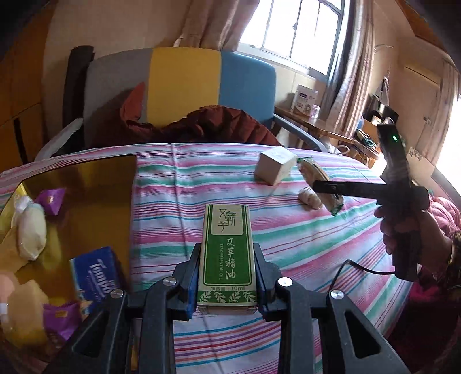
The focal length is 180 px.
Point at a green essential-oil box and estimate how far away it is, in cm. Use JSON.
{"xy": [227, 253], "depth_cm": 9.5}
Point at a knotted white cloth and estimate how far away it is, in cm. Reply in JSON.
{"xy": [310, 197], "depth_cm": 30.6}
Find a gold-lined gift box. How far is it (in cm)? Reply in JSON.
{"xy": [86, 184], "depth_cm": 23.6}
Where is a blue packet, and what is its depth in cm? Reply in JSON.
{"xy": [98, 276], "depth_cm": 11.7}
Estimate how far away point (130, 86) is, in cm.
65.9
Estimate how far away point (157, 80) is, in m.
0.695
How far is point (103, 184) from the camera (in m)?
0.248
